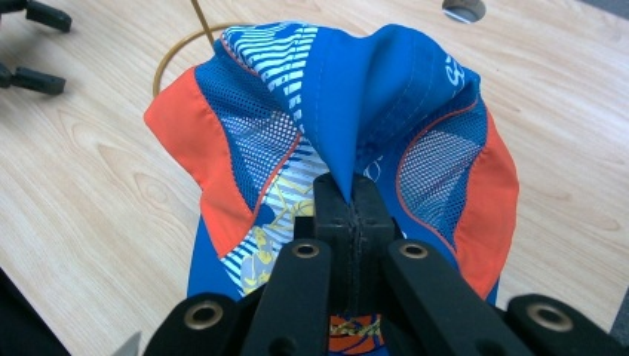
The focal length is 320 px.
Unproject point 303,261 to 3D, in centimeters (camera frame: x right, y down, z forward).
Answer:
(-0.2, 1.7, 6.6)

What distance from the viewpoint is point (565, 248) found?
267mm

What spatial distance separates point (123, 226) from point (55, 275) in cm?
6.7

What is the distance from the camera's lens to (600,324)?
0.799 feet

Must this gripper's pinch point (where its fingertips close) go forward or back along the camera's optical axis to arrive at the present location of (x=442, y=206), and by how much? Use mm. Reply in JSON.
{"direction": "forward", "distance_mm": 20}

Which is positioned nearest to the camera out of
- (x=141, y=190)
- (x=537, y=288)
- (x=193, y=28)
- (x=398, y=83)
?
(x=398, y=83)

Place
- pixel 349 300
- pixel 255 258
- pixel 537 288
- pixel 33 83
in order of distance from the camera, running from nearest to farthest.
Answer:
1. pixel 349 300
2. pixel 255 258
3. pixel 537 288
4. pixel 33 83

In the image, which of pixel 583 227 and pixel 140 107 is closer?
pixel 583 227

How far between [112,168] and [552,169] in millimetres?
418

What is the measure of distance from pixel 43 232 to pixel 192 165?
0.241 m

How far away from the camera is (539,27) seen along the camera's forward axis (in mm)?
360

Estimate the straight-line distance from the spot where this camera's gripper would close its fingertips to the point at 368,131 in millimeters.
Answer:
25

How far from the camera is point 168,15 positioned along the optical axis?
395 mm

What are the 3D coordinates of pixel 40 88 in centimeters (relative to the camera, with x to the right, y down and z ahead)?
(-28.5, -9.3, 33.3)

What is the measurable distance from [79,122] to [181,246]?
7.39 inches

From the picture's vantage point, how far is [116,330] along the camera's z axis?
257mm

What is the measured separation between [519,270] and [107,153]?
394 mm

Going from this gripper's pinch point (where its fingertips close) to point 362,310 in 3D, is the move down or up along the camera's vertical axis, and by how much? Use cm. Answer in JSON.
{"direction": "down", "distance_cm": 2.8}

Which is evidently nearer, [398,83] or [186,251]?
[398,83]

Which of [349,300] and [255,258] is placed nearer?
[349,300]

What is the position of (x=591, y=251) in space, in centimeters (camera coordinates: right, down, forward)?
(23.0, 6.1, 26.5)

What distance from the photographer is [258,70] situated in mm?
108

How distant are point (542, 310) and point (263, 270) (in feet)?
0.292

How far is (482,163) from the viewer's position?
0.431 feet

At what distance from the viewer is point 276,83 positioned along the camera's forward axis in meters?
0.103

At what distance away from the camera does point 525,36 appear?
35.6 centimetres

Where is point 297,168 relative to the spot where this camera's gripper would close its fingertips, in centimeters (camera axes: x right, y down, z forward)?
(-1.5, -1.0, 1.4)
